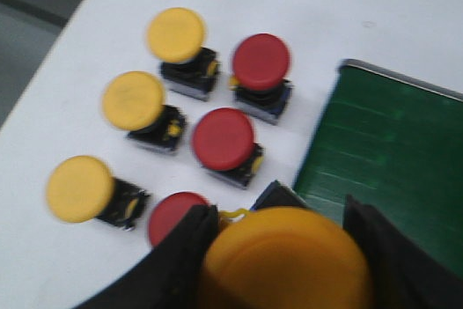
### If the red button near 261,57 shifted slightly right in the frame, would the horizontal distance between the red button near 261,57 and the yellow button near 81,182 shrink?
no

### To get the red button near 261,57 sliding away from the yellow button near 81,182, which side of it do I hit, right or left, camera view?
left

